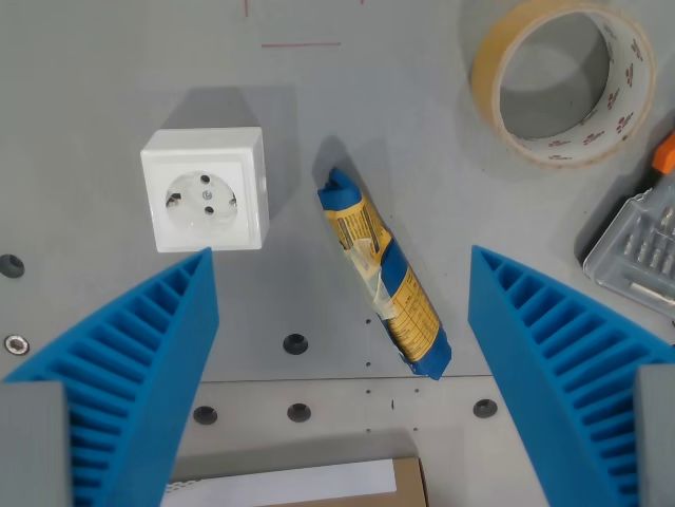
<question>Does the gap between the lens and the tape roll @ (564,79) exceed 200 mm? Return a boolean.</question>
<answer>True</answer>
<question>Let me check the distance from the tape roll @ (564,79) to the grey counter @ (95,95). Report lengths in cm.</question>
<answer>Roughly 27.5 cm.</answer>
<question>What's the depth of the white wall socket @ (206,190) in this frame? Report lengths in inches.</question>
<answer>Roughly 14.6 in.</answer>
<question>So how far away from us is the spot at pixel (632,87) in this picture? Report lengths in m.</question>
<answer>Roughly 0.350 m.</answer>
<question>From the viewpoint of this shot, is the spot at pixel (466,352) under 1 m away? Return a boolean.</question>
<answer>True</answer>
